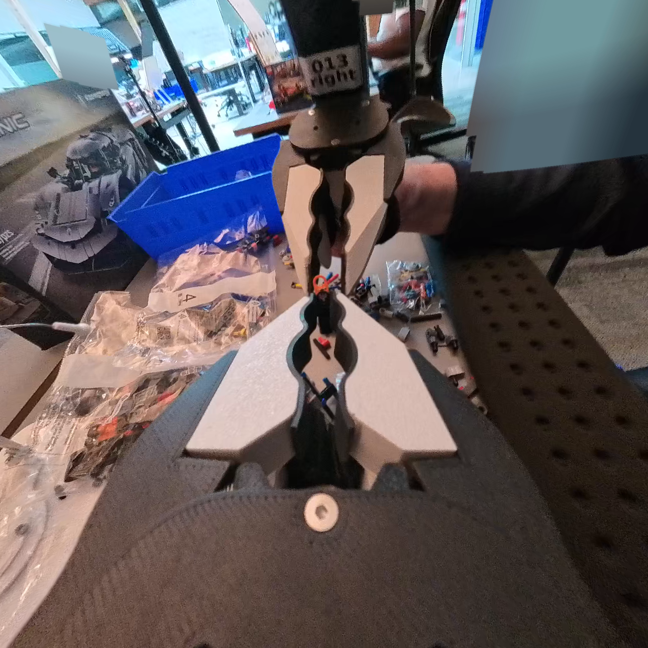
Can you tell how far the spot at [616, 439] is from the camera?
Somewhere near 17.2 cm.
The spot at [304, 569] nearer to the lens than the spot at [645, 502]? True or false?
True.
The spot at [456, 612] vs the spot at [327, 26]: is the first one nearer the camera? True or false?
True.
Tell me the depth offset from the spot at [645, 410] to the spot at [254, 89].
451.1 cm farther.
Let me check the distance from the spot at [327, 26] to the spot at [456, 612].
24.5 cm or so.
